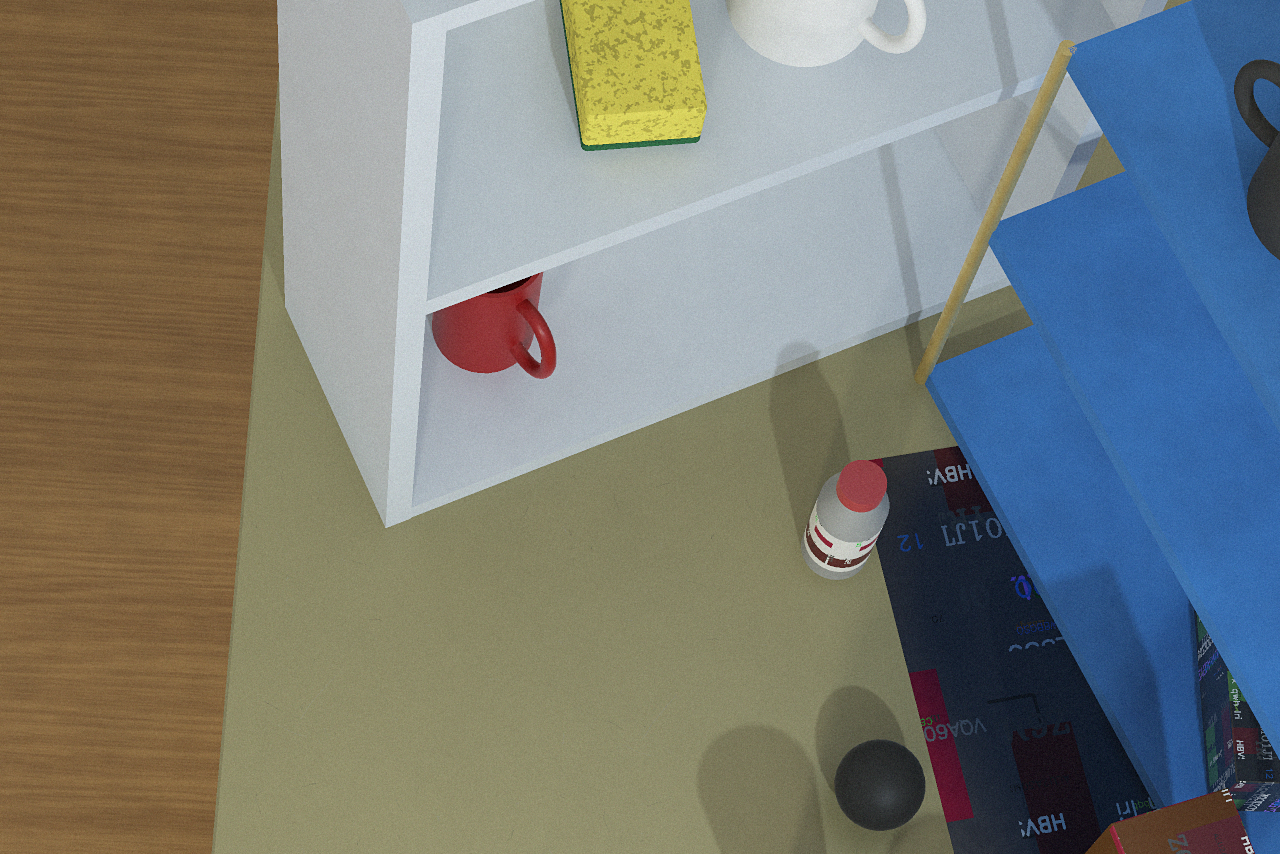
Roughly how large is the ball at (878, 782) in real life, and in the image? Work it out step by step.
True size ≈ 5.6 cm
Endpoints: (870, 740), (889, 829)
Apparent size = √((889 − 870)² + (829 − 740)²) = 91 px
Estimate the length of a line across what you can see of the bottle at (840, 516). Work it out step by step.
True size ≈ 4.4 cm
Endpoints: (815, 505), (879, 533)
Apparent size = √((879 − 815)² + (533 − 505)²) = 70 px
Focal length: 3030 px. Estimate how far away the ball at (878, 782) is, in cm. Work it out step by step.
Distance = focal length × true size ÷ apparent size = 3030 × 5.6 ÷ 91 = 186.5 cm
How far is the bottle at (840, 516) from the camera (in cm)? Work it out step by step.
Distance = focal length × true size ÷ apparent size = 3030 × 4.4 ÷ 70 = 190.5 cm
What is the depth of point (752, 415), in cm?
200.6
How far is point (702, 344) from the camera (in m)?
2.004
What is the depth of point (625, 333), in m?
2.001
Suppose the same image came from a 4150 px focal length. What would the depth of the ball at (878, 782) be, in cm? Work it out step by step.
Distance = focal length × true size ÷ apparent size = 4150 × 5.6 ÷ 91 = 255.4 cm
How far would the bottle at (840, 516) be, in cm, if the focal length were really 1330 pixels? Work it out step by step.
Distance = focal length × true size ÷ apparent size = 1330 × 4.4 ÷ 70 = 83.6 cm
